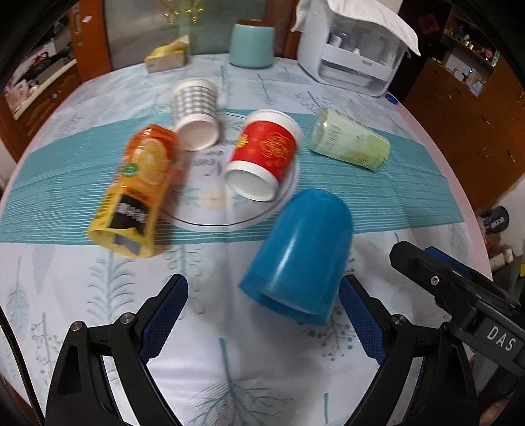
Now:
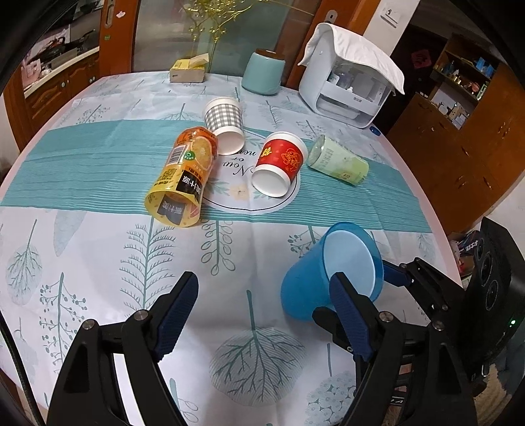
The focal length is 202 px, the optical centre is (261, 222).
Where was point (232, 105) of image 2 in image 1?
[199, 87]
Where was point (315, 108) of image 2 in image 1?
[318, 77]
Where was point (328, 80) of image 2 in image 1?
[328, 43]
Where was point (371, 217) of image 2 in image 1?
[395, 212]
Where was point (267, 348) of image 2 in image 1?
[246, 402]
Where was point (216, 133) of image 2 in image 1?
[177, 126]
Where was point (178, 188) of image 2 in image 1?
[111, 225]
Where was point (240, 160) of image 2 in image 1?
[216, 154]
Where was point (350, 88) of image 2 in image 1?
[357, 51]
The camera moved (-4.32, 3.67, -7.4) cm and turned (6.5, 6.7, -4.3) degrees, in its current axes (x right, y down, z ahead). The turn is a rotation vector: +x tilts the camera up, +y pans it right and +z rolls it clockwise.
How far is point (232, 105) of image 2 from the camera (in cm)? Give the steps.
Match in image 1: (199, 87)
Lens distortion: too large to triangulate
Depth by eye ≈ 28.9 cm
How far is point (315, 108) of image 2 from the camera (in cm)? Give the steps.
Match in image 1: (318, 77)
Lens distortion: too large to triangulate
Depth by eye ≈ 51.6 cm
